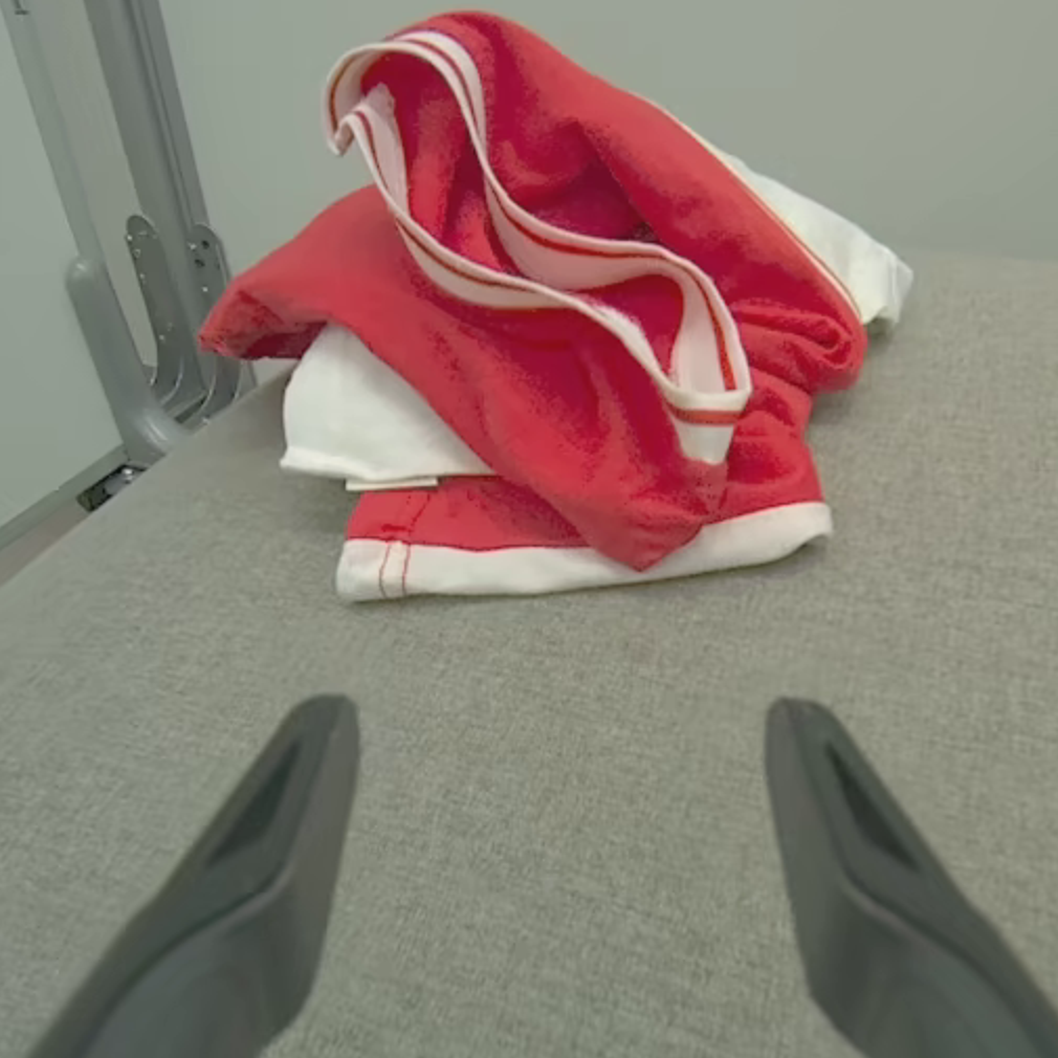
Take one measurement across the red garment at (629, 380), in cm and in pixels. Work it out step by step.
Real size ~ 16.3 cm
Edge pixels: (314, 220), (813, 474)
Size in pixels = sqrt((813 - 314)**2 + (474 - 220)**2) = 560 px
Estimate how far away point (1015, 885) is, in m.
0.194
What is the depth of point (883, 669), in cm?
23.5
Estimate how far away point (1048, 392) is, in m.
0.320
